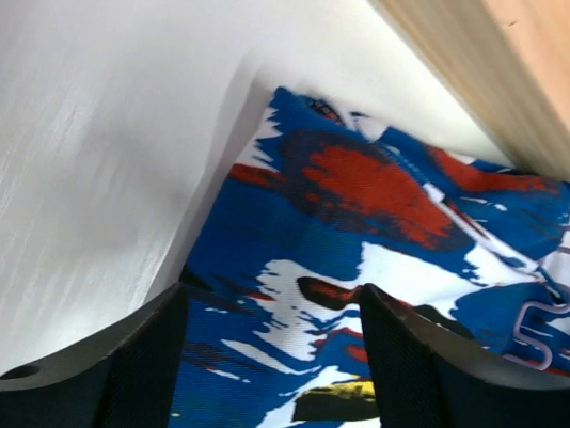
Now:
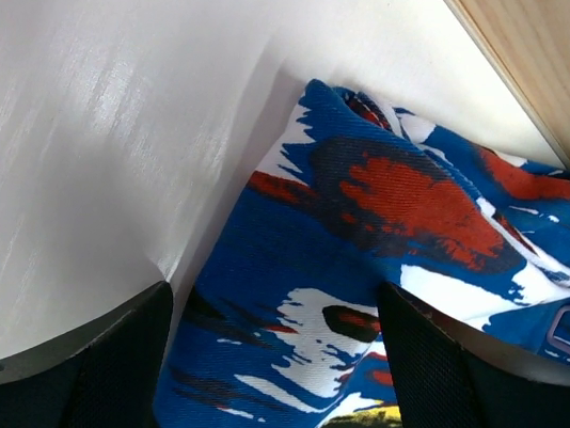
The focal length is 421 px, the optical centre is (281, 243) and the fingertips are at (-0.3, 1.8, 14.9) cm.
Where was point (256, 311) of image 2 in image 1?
[238, 281]
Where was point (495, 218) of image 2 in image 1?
[445, 203]
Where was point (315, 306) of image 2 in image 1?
[290, 276]
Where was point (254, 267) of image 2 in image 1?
[236, 243]
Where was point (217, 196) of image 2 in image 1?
[204, 186]
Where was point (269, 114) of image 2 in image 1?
[245, 118]
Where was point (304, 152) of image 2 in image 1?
[274, 144]
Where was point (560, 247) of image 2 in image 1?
[513, 235]
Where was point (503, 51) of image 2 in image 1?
[444, 67]
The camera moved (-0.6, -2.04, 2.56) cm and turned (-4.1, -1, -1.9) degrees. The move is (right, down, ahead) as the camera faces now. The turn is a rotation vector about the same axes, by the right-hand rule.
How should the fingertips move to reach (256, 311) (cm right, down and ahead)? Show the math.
Same point in image 1: (238, 281)
Lens distortion: small
Without the rotation = (238, 281) rotated by (4.1, 1, 1.9) degrees = (245, 249)
Shift in y = 249 - 311 = -62 px
Pixels from centre = 249 - 243 = 6 px
Depth = (focal length * move down - pixels from centre * move ahead) / shift = (421 * (-2.04) - 6 * 2.56) / (-62) = (-858.84 - 15.36) / (-62) = -874.2 / (-62) = 14.1 cm
Right of the camera = (x - centre x) * depth / focal length = (256 - 281) * 14.1 / 421 = -0.8 cm
Down from the camera = (y - centre y) * depth / focal length = (311 - 243) * 14.1 / 421 = 2.3 cm
From the fingertips = (right, down, depth) - fingertips = (-0.8, 2.3, 14.1) - (-0.3, 1.8, 14.9) = (-0.5, 0.5, -0.8) cm
Would closing now pinch that exact spot? yes
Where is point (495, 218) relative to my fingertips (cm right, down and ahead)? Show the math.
Same point in image 1: (445, 203)
Lens distortion: small
Without the rotation = (445, 203) rotated by (4.1, 1, 1.9) degrees = (457, 178)
Shift in y = 178 - 218 = -40 px
Pixels from centre = 178 - 243 = -65 px
Depth = (focal length * move down - pixels from centre * move ahead) / shift = (421 * (-2.04) - (-65) * 2.56) / (-40) = (-858.84 - (-166.4)) / (-40) = -692.44 / (-40) = 17.3 cm
Right of the camera = (x - centre x) * depth / focal length = (495 - 281) * 17.3 / 421 = 8.8 cm
Down from the camera = (y - centre y) * depth / focal length = (218 - 243) * 17.3 / 421 = -1.0 cm
From the fingertips = (right, down, depth) - fingertips = (8.8, -1.0, 17.3) - (-0.3, 1.8, 14.9) = (9.1, -2.8, 2.4) cm
Would closing now pinch that exact spot? no
